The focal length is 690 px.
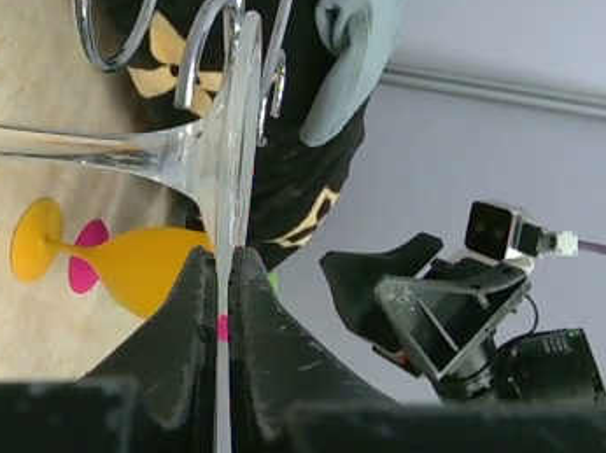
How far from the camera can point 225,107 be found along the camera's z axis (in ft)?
0.472

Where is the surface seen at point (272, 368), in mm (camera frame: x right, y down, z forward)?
(-4, 17, 85)

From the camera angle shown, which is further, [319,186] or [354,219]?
[354,219]

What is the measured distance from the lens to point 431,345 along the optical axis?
0.478 m

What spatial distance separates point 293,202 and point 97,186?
0.800 ft

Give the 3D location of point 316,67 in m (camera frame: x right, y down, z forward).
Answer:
(0.011, -0.144, 0.615)

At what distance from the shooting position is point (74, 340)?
26.89 inches

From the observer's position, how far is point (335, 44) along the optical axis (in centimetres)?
58.8

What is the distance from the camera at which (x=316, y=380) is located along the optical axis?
0.271 ft

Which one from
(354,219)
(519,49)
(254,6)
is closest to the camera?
(254,6)

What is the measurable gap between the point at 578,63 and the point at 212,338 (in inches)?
41.99

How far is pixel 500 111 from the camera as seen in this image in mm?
1147

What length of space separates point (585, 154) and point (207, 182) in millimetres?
1072

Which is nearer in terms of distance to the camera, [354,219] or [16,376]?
[16,376]

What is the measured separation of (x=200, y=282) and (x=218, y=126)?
0.132 ft

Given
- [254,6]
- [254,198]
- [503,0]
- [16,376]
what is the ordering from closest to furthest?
[254,6], [16,376], [254,198], [503,0]

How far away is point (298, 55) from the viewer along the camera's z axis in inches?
23.23

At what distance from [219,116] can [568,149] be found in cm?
106.5

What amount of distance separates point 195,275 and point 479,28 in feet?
3.245

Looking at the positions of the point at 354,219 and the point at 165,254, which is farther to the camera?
the point at 354,219

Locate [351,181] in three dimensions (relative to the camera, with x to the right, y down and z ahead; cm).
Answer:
(7.7, -7.7, 114.9)

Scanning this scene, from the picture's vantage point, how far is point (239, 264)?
0.432 feet

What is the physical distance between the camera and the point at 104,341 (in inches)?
29.77
